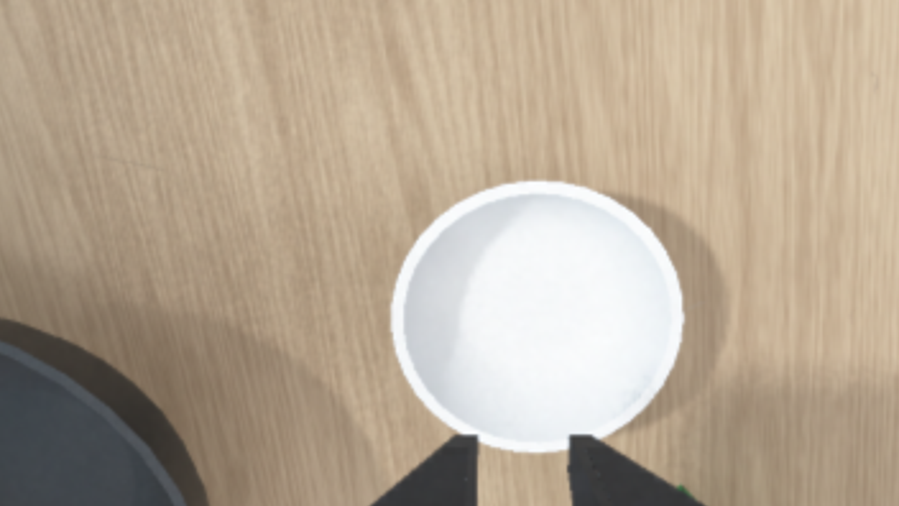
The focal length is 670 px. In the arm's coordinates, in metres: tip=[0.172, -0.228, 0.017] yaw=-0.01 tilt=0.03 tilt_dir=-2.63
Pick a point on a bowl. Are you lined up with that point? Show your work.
Bowl: at (537, 315)
Spot straight below the gripper: (514, 296)
Offset right in the image ≈ 0.007 m
Offset up in the image ≈ -0.006 m
Image right, in the arm's axes = (cos(yaw), sin(yaw)) = (cos(-0.01), sin(-0.01)) = (1.000, -0.010)
Image up, in the arm's axes = (-sin(yaw), cos(yaw)) = (0.010, 1.000)
Move = offset right × image right + offset up × image up = 0.007 × (1.000, -0.010) + (-0.006) × (0.010, 1.000) = (0.007, -0.006) m
Goal = tip + move = (0.172, -0.228) + (0.007, -0.006) = (0.179, -0.234) m
Distance to move = √(0.007² + (-0.006)²) = 0.009 m
Lined up (within 0.02 m)? 0.009 < 0.02, so yes
